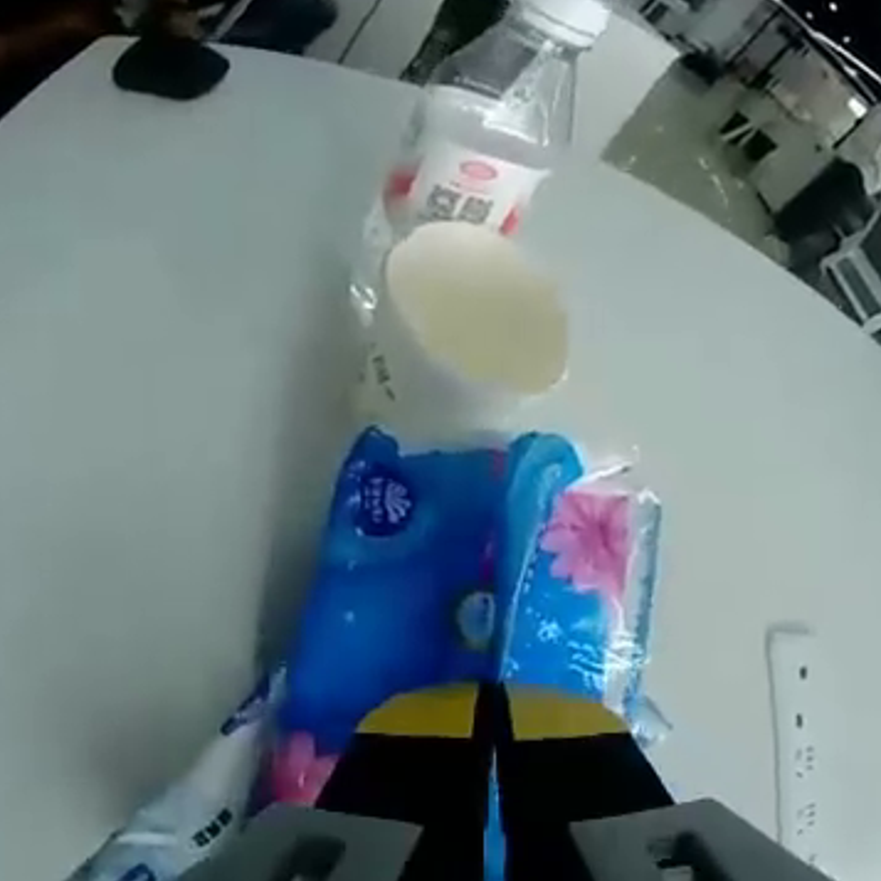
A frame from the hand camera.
Question: Starting your eye at the black mouse in the image and moving it to the white power strip, does your gaze move right or left?
Answer: right

Question: Is it wrong to say that the black mouse sits left of the white power strip from the camera's point of view?
Answer: no

Question: If a background remover erased everything farther away than the nearer of the white paper cup and the black mouse, would the white paper cup survive?
Answer: yes

